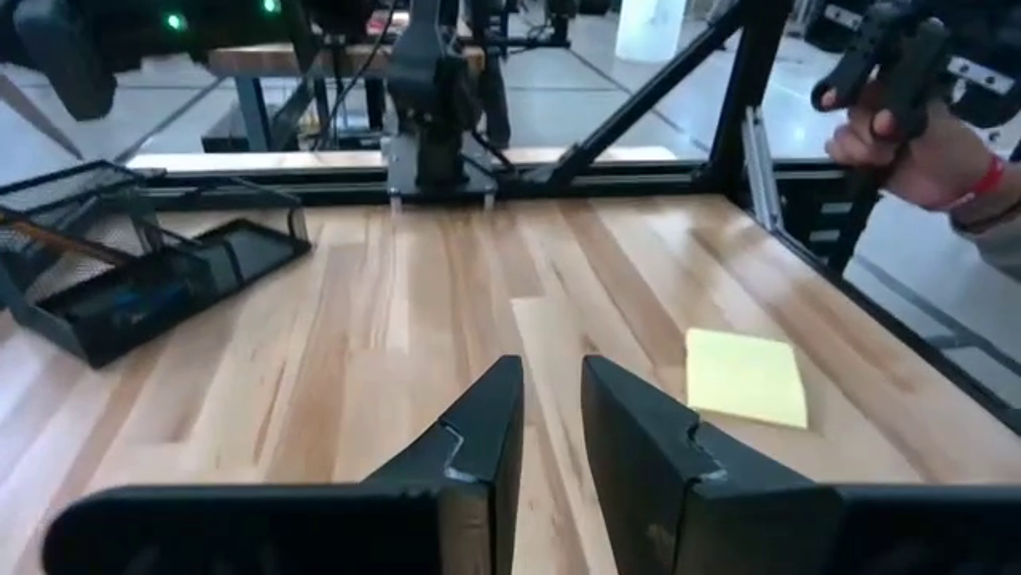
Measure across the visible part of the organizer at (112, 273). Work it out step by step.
Real size ≈ 13.3 cm
Edges: (128, 170), (171, 326)
Size in the image = sqrt((171 - 128)^2 + (326 - 170)^2) = 162 px
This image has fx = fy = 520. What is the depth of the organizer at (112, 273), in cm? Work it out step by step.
Distance = focal length * real size / size in the image = 520 * 13.3 / 162 = 42.7 cm
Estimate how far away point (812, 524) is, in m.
0.039
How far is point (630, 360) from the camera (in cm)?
39.8
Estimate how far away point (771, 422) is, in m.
0.350
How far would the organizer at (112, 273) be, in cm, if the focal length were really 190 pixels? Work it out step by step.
Distance = focal length * real size / size in the image = 190 * 13.3 / 162 = 15.6 cm
